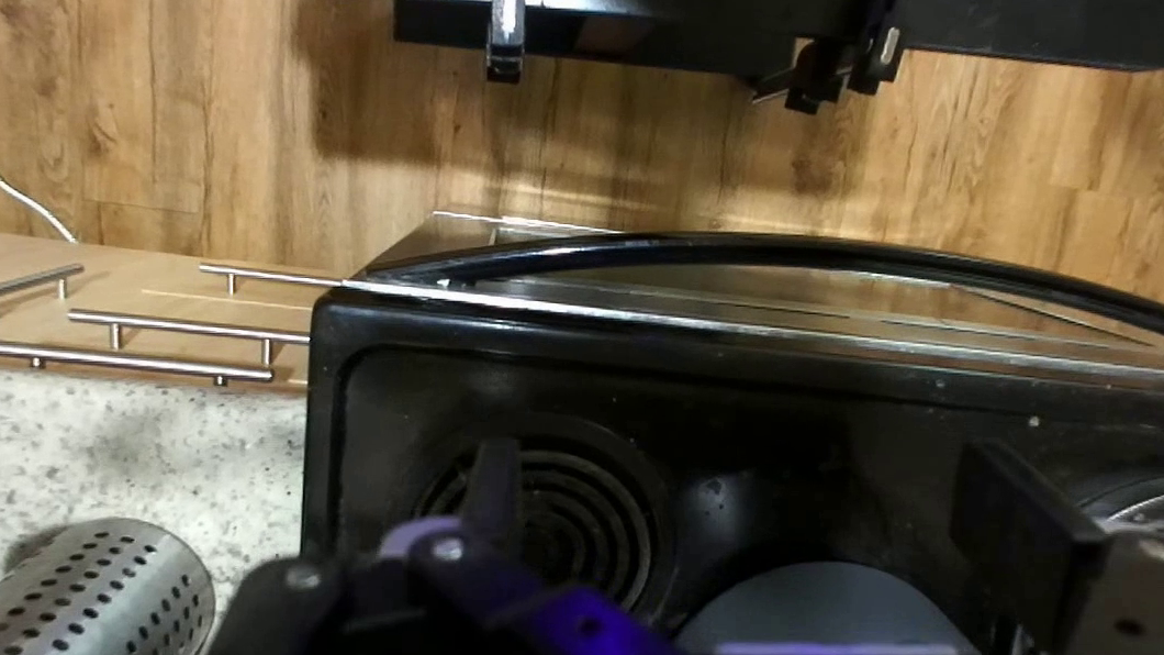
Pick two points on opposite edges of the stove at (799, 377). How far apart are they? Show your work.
Physical span ~ 22.6 cm
Edges: (787, 565), (808, 239)
Span in pixels = sqrt((808 - 787)**2 + (565 - 239)**2) = 327 px
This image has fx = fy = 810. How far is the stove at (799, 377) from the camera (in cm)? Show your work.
Depth = focal length * physical span / span in pixels = 810 * 22.6 / 327 = 56.0 cm
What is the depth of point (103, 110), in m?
1.32
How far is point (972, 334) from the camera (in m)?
0.59
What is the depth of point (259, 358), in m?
0.69
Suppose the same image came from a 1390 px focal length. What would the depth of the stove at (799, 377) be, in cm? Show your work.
Depth = focal length * physical span / span in pixels = 1390 * 22.6 / 327 = 96.1 cm
